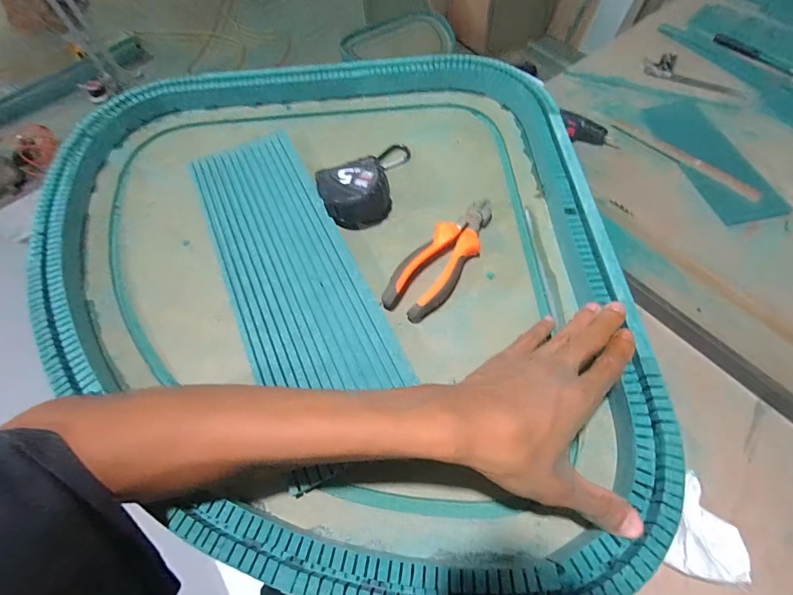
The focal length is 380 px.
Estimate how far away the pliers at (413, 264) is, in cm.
37.8
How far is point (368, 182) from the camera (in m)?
0.404
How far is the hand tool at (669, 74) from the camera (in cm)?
108.7
